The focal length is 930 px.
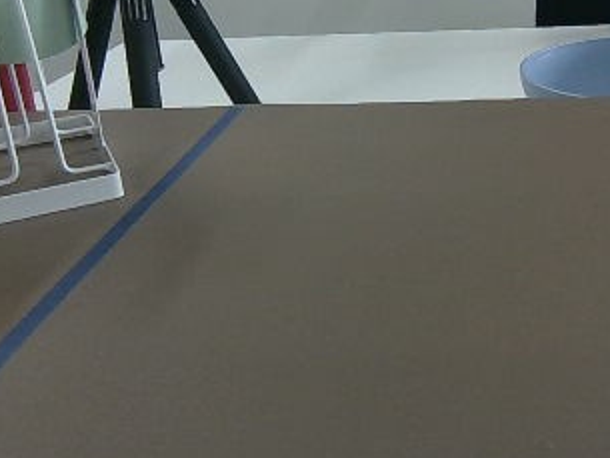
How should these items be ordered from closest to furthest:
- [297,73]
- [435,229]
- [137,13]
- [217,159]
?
[435,229] < [217,159] < [137,13] < [297,73]

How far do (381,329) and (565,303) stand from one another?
74mm

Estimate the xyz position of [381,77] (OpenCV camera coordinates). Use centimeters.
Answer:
(8.8, -17.8, 108.3)

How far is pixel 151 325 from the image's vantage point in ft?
1.273

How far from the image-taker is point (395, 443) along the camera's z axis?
29.9 centimetres

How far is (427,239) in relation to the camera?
0.429m

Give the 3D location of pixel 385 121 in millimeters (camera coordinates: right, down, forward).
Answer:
(51, -70, 596)

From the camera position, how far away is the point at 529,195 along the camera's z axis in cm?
46.4

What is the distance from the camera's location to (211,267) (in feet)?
1.409

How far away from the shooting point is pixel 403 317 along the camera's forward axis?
0.368 m

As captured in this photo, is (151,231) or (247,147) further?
(247,147)

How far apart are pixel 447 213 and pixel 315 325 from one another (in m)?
0.115

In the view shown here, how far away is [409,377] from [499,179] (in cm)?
18.8

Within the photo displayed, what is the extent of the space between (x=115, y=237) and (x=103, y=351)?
0.353 feet

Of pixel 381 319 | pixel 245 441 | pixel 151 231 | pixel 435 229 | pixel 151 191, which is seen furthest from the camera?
pixel 151 191

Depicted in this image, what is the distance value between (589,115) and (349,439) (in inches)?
13.44

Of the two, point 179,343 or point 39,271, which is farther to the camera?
point 39,271

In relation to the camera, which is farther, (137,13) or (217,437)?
(137,13)

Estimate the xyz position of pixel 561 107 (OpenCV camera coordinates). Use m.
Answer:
(0.166, -0.079, 0.587)

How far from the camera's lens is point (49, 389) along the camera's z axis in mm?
354

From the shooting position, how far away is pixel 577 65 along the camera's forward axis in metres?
0.745

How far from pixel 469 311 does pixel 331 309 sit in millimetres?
56

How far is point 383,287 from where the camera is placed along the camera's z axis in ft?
1.293
